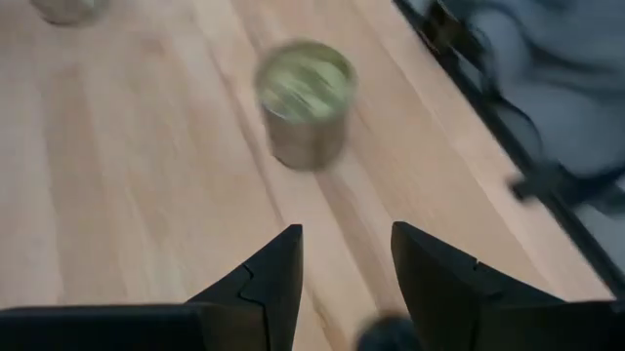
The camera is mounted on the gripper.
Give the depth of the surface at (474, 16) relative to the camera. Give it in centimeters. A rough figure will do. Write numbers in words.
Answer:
Thirty-three centimetres.
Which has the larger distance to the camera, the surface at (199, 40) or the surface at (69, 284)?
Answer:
The surface at (199, 40).
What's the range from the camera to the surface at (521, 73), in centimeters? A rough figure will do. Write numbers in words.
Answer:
Thirty-four centimetres.
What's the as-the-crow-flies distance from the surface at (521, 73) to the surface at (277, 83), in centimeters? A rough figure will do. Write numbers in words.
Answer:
Twenty-seven centimetres.
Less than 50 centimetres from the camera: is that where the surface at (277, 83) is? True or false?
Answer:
True.
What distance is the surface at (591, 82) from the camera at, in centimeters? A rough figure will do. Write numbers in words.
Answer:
Thirty-four centimetres.
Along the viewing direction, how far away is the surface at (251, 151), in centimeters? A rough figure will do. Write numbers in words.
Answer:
Thirty-one centimetres.
